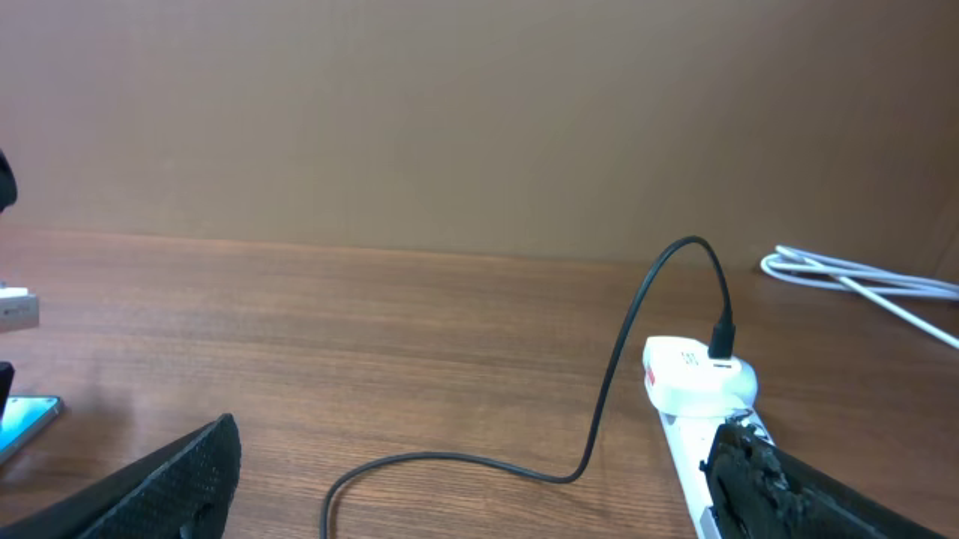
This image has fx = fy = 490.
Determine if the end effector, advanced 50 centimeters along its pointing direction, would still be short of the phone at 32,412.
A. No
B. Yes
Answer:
A
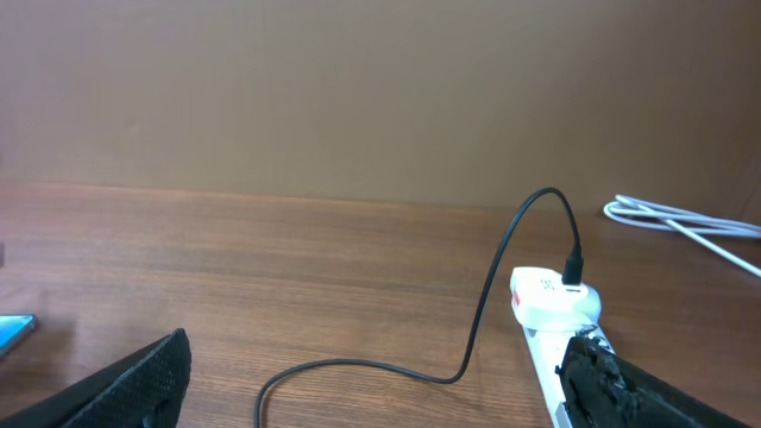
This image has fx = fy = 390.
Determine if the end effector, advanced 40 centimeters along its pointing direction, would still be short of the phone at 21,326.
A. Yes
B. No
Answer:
B
